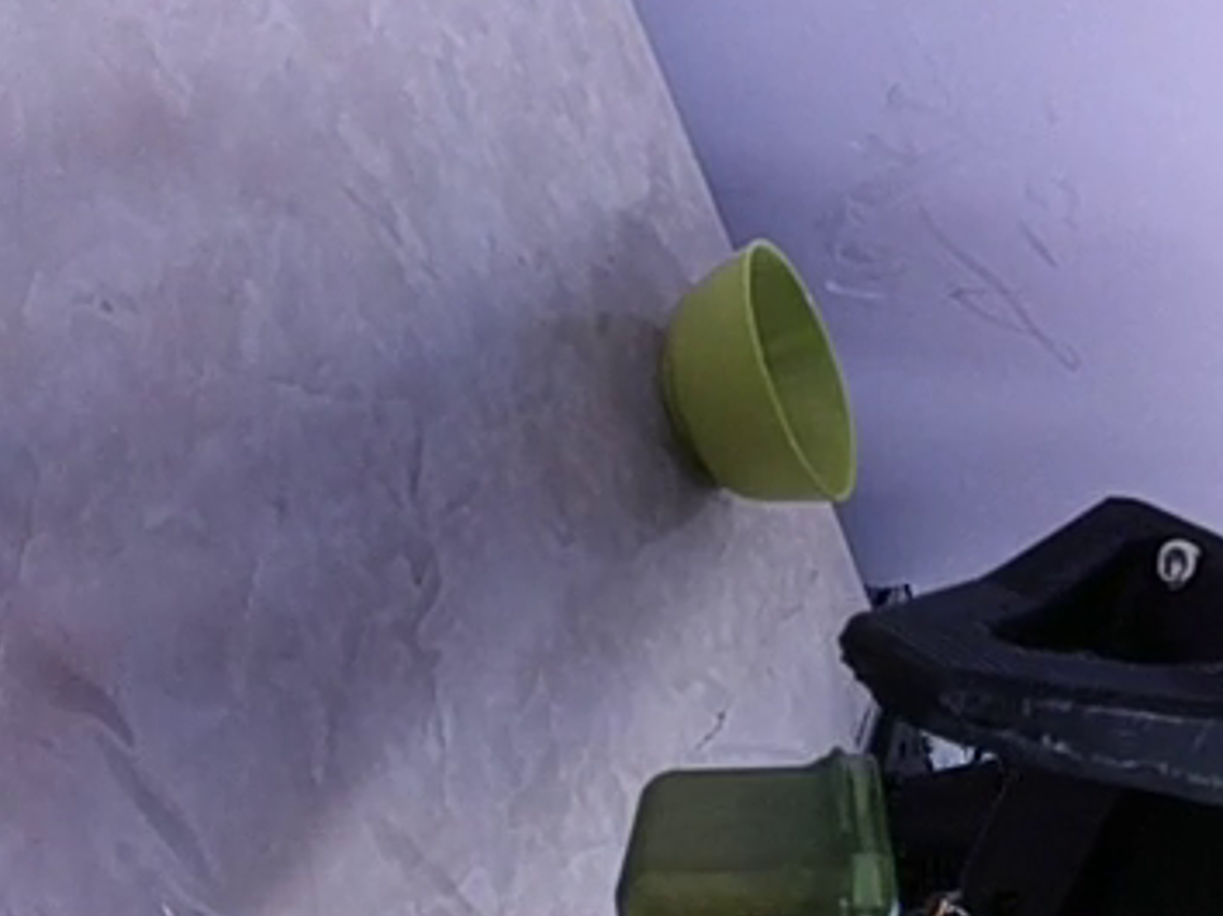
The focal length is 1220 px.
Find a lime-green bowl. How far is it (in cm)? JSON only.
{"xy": [754, 378], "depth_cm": 45.8}
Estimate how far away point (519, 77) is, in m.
0.448
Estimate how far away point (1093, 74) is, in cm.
62.9
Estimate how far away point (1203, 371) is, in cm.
68.1
